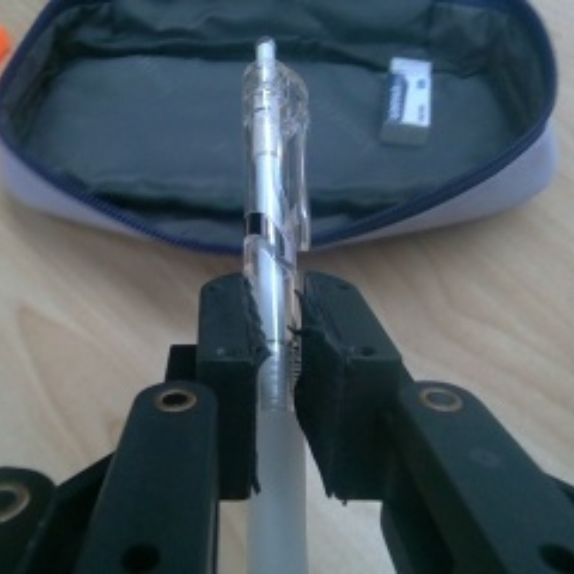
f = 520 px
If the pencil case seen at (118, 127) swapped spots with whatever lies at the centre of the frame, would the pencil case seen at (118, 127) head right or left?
right
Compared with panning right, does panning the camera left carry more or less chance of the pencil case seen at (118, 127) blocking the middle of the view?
more
